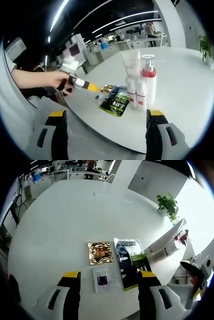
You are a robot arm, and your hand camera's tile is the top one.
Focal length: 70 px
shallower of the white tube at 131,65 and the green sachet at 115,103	the white tube
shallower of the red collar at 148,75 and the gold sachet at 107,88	the red collar
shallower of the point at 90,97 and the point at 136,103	the point at 136,103
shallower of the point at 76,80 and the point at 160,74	the point at 76,80
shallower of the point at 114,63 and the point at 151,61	the point at 151,61
